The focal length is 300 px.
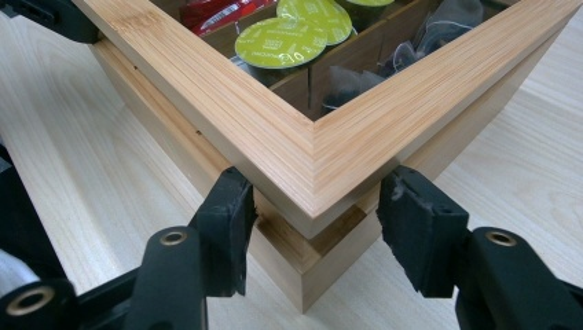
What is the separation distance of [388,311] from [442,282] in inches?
3.95

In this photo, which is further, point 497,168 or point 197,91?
point 497,168

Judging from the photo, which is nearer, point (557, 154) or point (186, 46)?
point (186, 46)

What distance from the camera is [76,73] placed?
29.1cm

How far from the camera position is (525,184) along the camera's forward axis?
0.203 meters

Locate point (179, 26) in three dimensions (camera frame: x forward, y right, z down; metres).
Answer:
(0.125, -0.047, -0.058)

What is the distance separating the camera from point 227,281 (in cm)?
7.4

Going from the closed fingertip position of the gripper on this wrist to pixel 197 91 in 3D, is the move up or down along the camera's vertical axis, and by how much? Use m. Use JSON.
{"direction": "up", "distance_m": 0.029}

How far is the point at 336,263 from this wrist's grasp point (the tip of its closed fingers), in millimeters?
36

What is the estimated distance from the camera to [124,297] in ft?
0.208

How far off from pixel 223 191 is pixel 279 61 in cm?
10.1

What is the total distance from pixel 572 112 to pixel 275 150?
285 mm

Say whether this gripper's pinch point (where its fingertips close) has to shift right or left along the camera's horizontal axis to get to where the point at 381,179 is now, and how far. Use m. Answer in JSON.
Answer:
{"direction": "right", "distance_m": 0.018}

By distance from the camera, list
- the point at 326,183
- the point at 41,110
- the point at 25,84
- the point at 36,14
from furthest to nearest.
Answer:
the point at 25,84, the point at 41,110, the point at 36,14, the point at 326,183

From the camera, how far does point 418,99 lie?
0.308 ft

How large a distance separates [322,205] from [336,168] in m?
0.012

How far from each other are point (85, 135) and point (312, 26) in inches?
7.90

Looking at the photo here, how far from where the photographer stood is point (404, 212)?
0.080 metres

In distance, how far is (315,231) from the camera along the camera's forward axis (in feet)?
0.247

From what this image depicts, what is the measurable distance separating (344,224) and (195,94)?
0.202ft

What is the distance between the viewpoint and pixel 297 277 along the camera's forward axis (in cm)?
9.1

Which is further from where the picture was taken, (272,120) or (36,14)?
(36,14)

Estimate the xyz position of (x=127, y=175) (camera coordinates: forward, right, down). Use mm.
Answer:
(218, -120, 8)

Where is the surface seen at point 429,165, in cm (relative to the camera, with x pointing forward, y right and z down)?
(15.5, 7.2, 0.1)

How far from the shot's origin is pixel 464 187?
20.3 centimetres

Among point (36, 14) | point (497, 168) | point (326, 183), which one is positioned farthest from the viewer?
point (497, 168)

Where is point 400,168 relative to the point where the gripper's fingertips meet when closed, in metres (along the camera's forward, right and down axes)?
(-0.022, 0.024, -0.005)
